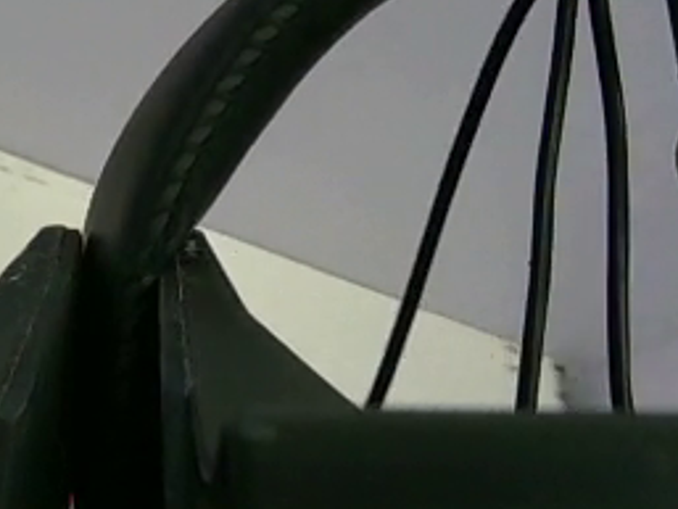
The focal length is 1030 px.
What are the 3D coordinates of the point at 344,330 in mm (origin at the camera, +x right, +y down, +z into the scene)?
(1, 61, 879)

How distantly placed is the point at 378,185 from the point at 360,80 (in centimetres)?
12.0

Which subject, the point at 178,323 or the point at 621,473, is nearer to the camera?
the point at 621,473

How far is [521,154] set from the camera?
2.511ft

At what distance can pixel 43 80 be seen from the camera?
26.66 inches

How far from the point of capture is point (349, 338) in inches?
34.61

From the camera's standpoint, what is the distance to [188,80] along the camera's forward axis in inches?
4.85

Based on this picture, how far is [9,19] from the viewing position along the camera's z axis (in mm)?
627

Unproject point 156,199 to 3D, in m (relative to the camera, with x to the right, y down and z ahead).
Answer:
(-0.021, -0.006, 0.119)

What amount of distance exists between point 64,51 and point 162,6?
0.258 ft

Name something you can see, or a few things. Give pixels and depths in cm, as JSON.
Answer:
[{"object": "headband", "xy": [286, 32], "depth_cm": 12.8}]

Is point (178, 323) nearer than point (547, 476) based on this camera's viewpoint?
No

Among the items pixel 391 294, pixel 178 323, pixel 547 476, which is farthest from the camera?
pixel 391 294

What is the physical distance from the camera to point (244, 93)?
0.124 meters

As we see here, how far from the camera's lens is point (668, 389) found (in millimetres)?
993

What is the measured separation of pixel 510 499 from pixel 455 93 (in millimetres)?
684

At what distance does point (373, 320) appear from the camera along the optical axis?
2.972ft

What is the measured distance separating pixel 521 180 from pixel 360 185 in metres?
0.117
